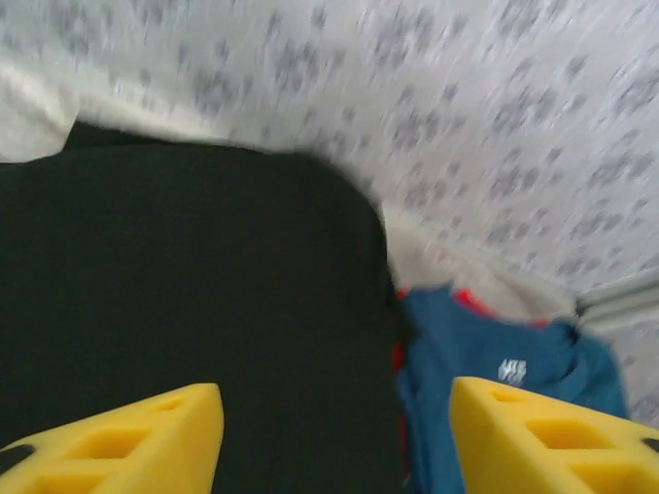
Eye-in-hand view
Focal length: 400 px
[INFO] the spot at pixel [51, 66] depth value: 33.6 centimetres
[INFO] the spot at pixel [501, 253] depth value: 49.3 centimetres
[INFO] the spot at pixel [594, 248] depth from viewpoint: 45.5 centimetres
